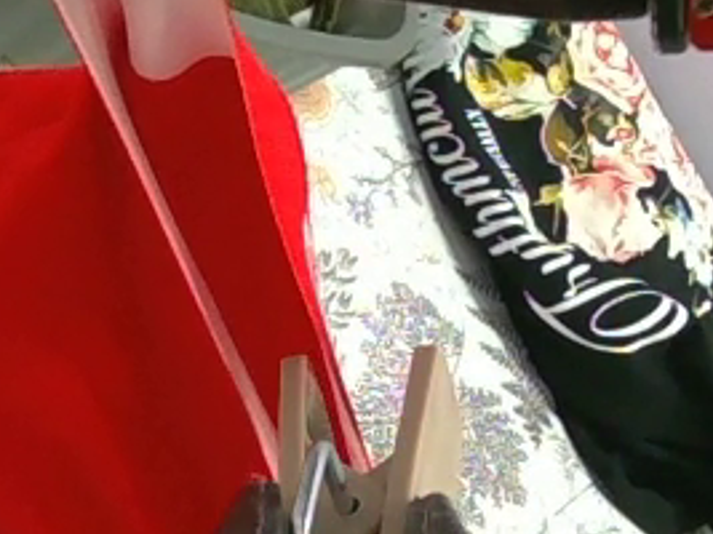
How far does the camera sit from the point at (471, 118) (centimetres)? roughly 54.7 centimetres
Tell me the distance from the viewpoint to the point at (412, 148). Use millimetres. roughly 553 millimetres
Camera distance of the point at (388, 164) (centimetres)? roughly 53.0 centimetres
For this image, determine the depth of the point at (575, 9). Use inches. roughly 4.6 inches
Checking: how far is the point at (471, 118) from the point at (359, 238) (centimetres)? roughly 10.5 centimetres
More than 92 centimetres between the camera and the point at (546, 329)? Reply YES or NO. NO
